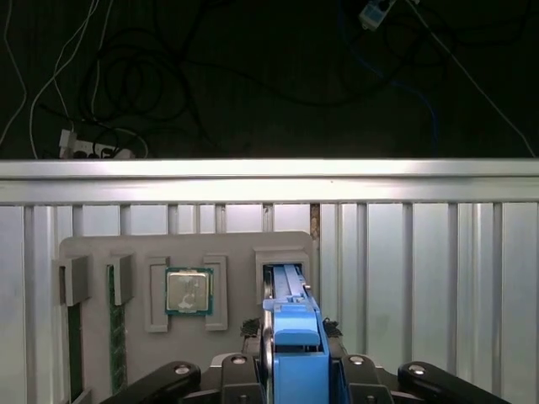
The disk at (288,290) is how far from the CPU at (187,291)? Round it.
0.11 m

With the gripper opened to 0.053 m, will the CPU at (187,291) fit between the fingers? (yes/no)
Yes

